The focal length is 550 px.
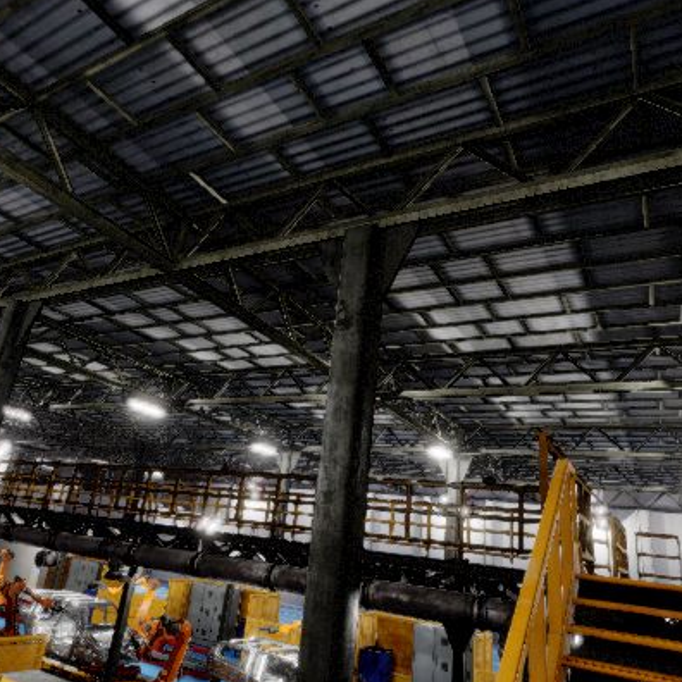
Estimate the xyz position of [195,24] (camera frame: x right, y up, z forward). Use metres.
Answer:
(-1.57, 3.37, 5.80)

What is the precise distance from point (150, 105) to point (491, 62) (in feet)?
13.7

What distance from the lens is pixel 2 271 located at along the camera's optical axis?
11.8m

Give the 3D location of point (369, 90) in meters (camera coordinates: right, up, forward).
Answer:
(0.31, 2.93, 6.48)

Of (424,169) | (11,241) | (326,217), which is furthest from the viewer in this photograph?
(11,241)

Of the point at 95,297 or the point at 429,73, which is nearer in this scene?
the point at 429,73

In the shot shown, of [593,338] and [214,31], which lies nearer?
[214,31]

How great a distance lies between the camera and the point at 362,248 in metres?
6.88

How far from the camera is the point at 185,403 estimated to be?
59.6ft

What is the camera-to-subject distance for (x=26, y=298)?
1071 centimetres

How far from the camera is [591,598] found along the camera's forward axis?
5.22 metres

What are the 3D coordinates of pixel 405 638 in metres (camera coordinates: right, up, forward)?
(2.10, -9.98, 18.68)

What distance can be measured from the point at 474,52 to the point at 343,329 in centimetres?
328

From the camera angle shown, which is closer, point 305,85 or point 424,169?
point 305,85

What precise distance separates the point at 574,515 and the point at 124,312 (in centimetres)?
1155

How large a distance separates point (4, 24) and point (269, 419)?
750 inches

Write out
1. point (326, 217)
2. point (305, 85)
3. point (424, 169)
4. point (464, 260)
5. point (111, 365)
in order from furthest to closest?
point (111, 365) > point (464, 260) > point (326, 217) > point (424, 169) > point (305, 85)

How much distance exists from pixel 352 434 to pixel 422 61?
4.13 meters

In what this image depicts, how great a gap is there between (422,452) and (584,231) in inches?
563

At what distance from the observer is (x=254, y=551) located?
11.6 meters

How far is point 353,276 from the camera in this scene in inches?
267

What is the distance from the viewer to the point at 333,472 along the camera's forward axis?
5959 millimetres

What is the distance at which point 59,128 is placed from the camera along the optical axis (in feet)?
23.7
